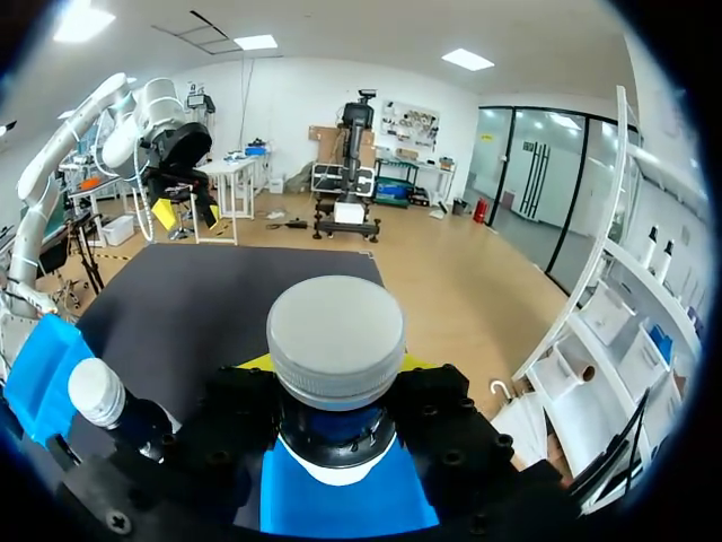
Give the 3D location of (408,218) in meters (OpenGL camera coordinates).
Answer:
(0.870, 0.653, -3.289)

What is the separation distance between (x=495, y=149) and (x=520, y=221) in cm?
141.9

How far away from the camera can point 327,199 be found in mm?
3201

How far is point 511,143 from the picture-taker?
113.29 inches

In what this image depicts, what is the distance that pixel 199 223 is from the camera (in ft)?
7.86

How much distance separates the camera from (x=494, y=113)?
3.08 m

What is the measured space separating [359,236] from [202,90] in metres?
3.87

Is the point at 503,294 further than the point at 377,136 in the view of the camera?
No

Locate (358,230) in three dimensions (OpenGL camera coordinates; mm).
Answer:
(105, 339, -2409)

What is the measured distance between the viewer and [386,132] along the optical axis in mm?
3669

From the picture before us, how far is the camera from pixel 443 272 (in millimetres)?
2133

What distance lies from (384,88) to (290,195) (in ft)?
8.10

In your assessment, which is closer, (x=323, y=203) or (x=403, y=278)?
(x=403, y=278)

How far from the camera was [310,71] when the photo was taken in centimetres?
296.0

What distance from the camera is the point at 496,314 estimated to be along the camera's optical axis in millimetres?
1657

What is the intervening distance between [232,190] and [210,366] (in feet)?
6.25

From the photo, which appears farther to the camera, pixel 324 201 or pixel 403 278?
pixel 324 201
